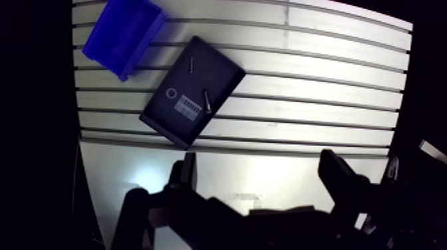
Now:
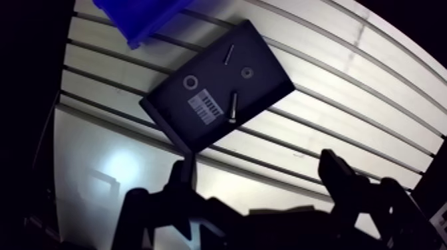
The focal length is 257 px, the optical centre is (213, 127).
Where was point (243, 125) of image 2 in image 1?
[217, 113]
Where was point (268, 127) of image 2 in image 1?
[239, 110]
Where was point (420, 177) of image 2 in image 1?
[397, 114]
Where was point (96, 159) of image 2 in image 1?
[121, 173]
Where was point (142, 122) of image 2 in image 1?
[146, 133]
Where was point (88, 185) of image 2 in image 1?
[119, 196]
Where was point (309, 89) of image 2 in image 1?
[261, 70]
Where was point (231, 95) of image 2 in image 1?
[203, 93]
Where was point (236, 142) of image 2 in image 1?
[218, 128]
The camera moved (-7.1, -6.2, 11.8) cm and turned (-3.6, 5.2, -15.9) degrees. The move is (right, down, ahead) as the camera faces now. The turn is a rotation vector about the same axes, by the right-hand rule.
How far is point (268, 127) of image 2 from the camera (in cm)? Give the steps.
In image 1: (239, 110)
Lens distortion: small
Corrected for the turn = (239, 110) rotated by (3.6, -5.2, 15.9) degrees = (222, 99)
Shift in x = 222 - 268 = -46 px
Pixels from centre = 222 - 213 = 9 px
Depth = (focal length × move right - pixels from centre × move ahead) / shift = (257 × (-7.1) - 9 × 11.8) / (-46) = (-1824.7 - 106.2) / (-46) = -1930.9 / (-46) = 42.0 cm
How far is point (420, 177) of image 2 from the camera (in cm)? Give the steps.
In image 1: (397, 114)
Lens distortion: too large to triangulate
Estimated depth ≈ 44.2 cm
